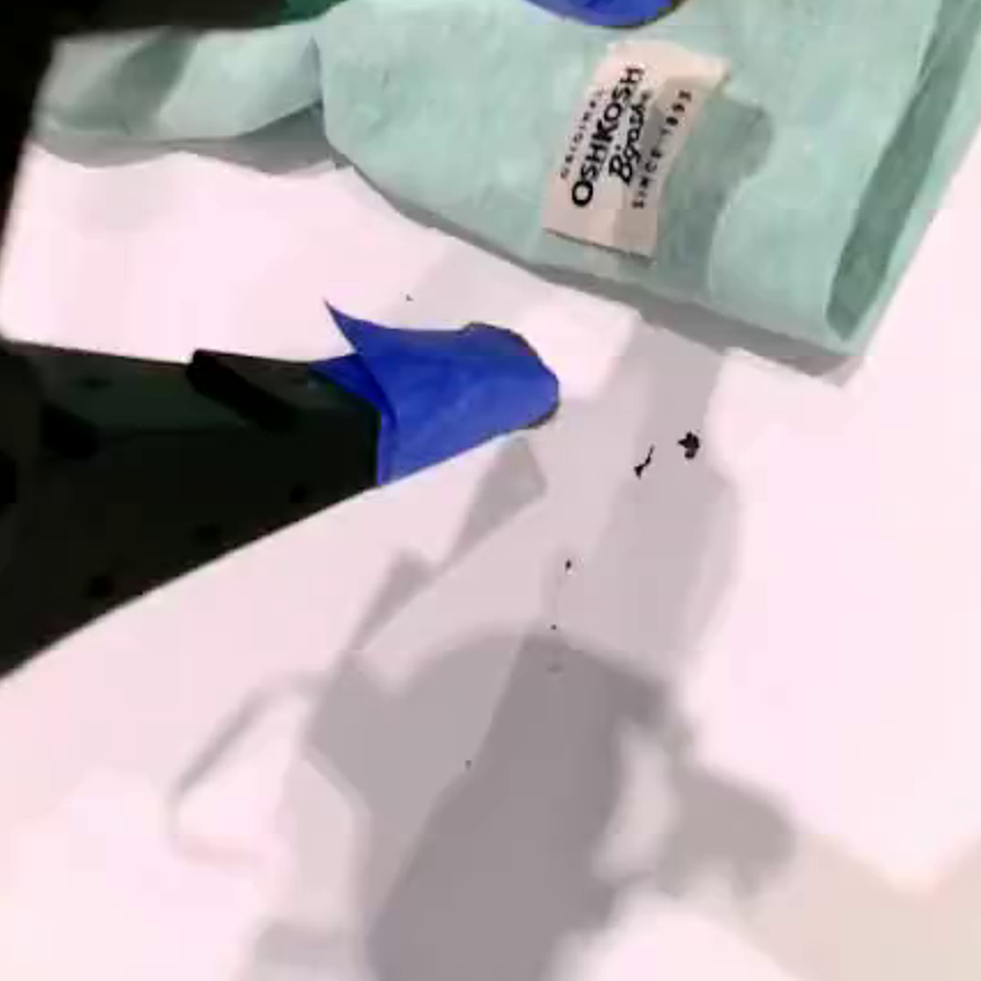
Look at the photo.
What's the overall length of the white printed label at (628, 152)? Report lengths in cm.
Best guess, 2.3 centimetres.
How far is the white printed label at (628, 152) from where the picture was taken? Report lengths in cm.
Its depth is about 9.7 centimetres.
